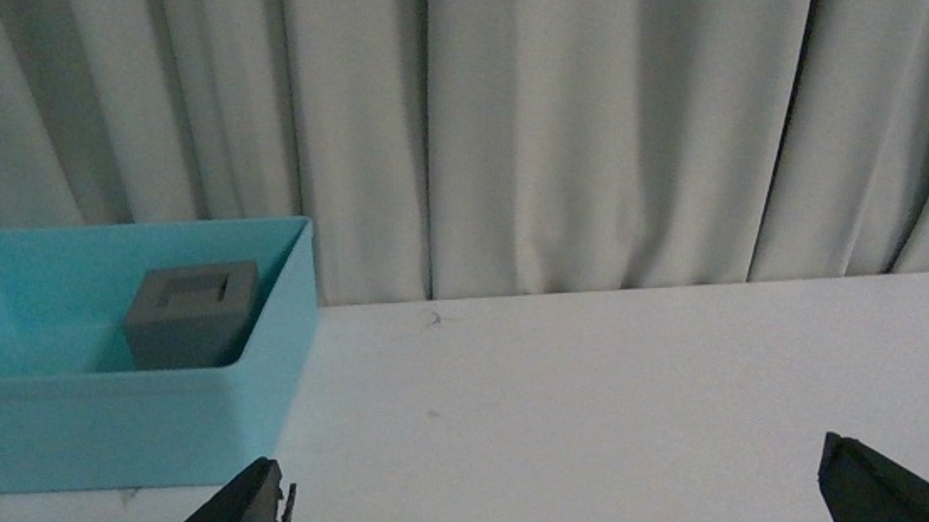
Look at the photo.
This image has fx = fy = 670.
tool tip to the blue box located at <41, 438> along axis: 25.6 cm
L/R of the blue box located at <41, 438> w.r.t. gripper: Left
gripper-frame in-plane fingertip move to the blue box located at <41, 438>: Left by 28.8 cm, down by 21.7 cm
